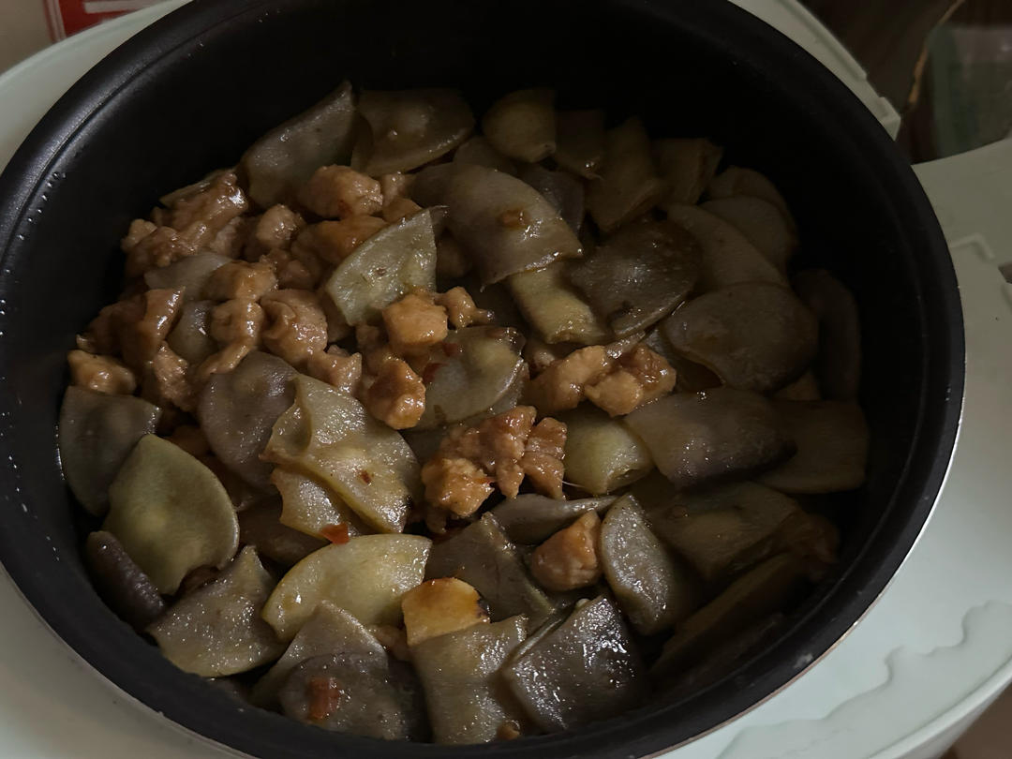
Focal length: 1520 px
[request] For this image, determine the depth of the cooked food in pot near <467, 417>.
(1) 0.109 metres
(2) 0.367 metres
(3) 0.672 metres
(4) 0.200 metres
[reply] 2
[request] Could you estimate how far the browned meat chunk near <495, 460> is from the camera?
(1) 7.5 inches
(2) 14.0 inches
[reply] 2
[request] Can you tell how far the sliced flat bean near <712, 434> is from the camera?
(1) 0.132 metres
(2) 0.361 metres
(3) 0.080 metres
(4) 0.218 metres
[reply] 2
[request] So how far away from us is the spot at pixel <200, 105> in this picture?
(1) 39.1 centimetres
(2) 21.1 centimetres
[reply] 1
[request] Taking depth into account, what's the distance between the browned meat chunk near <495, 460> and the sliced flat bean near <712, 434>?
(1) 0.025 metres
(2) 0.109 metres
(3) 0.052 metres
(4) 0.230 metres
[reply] 3
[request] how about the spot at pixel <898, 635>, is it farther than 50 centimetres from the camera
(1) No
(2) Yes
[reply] 1
